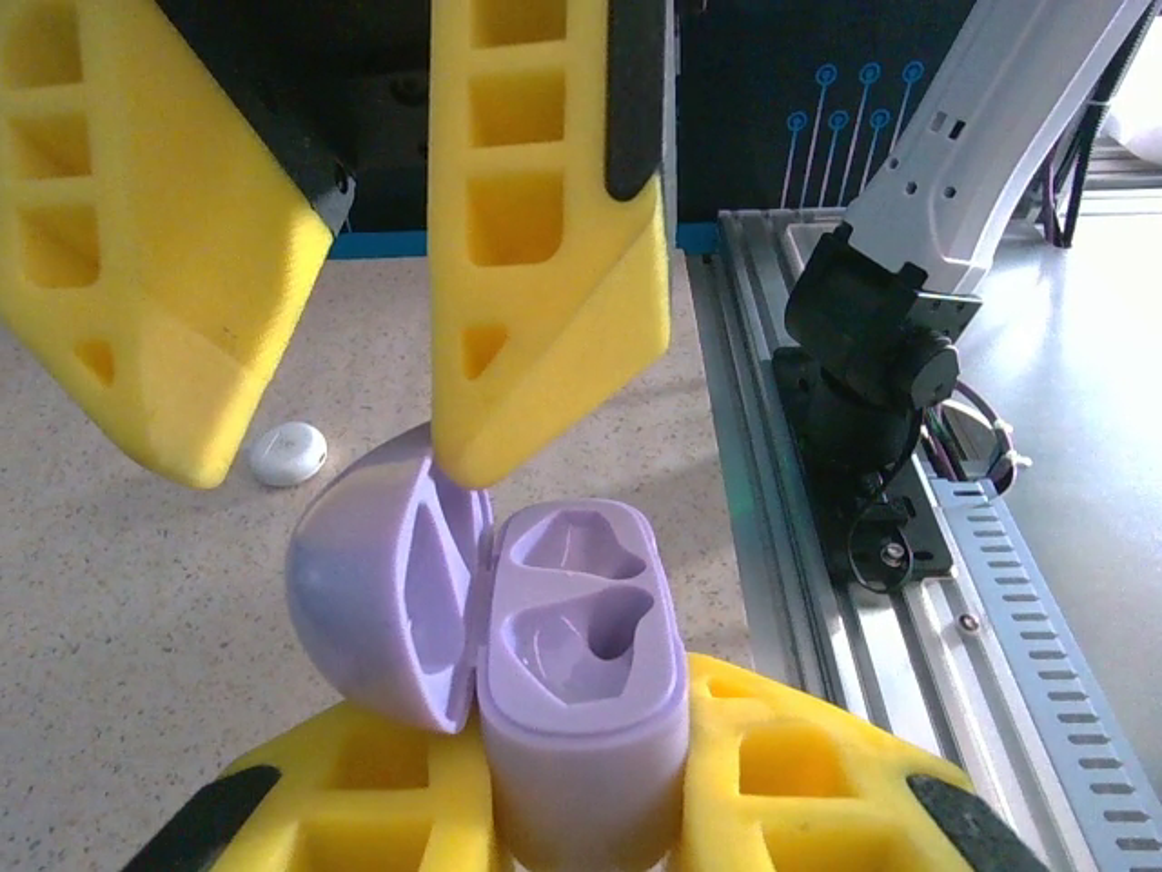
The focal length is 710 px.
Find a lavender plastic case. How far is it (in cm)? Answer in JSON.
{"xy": [425, 607], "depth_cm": 6.4}
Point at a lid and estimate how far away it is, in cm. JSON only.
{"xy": [385, 553], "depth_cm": 5.9}
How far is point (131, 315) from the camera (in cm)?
8.1
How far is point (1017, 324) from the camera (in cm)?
55.6
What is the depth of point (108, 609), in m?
0.406
